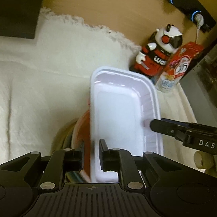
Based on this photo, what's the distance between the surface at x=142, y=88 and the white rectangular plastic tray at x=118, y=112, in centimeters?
5.6
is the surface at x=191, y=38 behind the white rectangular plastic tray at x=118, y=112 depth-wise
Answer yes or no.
Yes.
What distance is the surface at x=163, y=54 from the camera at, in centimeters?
45.4
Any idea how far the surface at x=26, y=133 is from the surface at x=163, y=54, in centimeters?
46.6
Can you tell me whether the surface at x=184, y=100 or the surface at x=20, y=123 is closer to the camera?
surface at x=20, y=123
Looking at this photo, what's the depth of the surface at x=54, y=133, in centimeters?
30.2
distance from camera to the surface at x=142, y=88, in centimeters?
23.4
